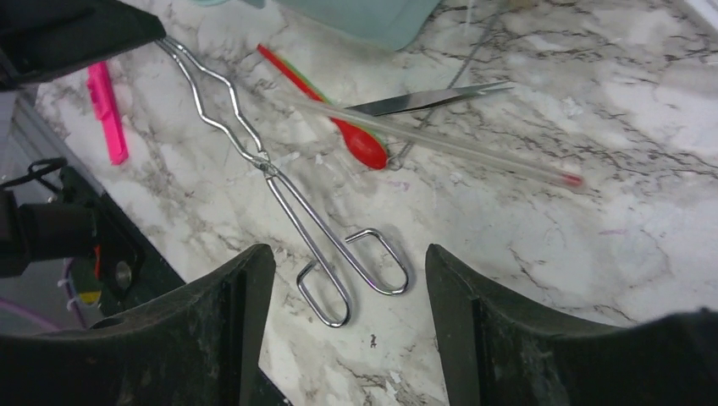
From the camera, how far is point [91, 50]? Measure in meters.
0.210 meters
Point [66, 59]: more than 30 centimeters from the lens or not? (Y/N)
N
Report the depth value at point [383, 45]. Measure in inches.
8.9 inches
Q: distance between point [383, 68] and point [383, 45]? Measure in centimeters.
1.5 centimeters
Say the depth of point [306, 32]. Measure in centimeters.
26.9 centimeters
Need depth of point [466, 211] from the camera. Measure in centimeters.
21.4 centimeters
